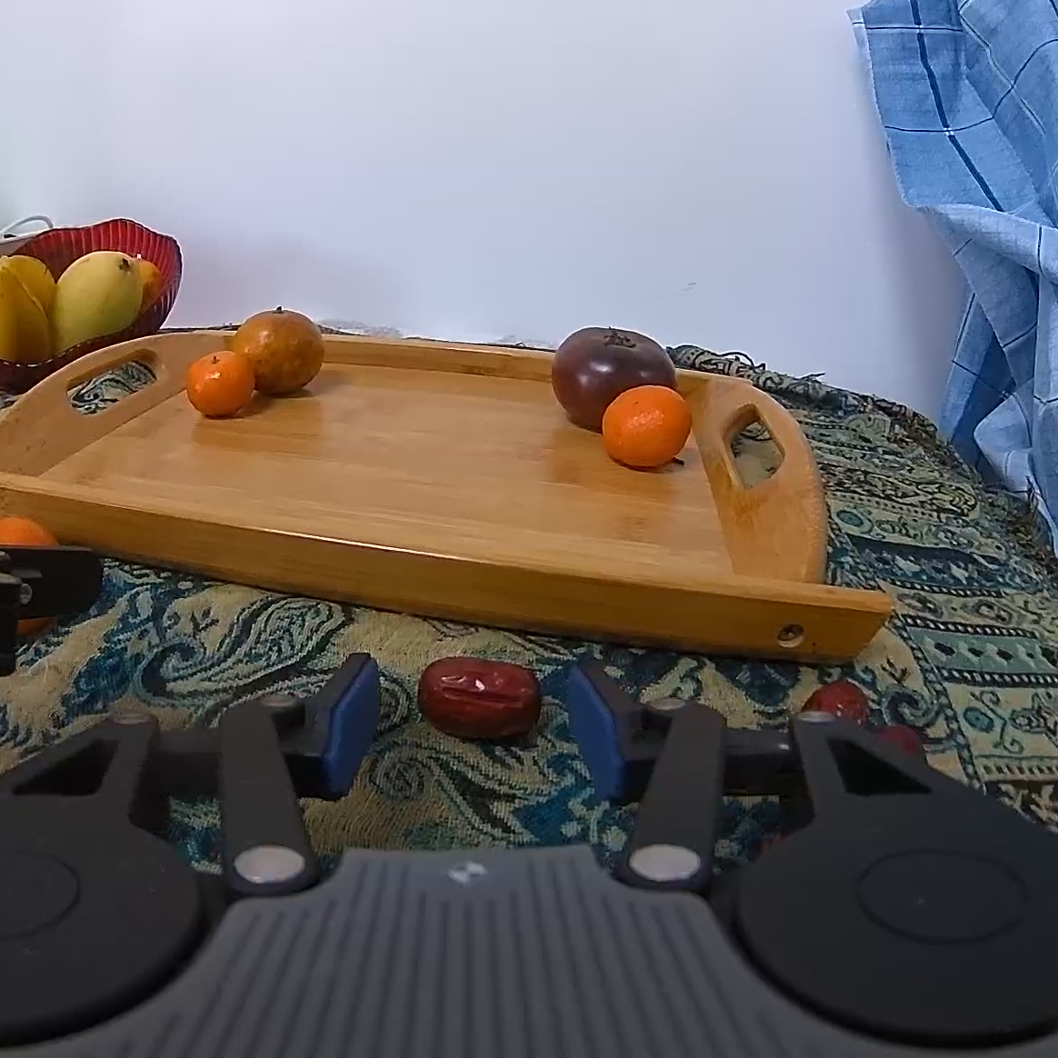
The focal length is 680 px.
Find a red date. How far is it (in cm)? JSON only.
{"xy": [465, 696], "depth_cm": 15.9}
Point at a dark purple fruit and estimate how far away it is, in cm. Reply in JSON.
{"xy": [596, 364], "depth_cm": 32.3}
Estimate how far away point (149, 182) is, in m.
0.644
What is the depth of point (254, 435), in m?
0.317
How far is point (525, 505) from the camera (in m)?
0.261
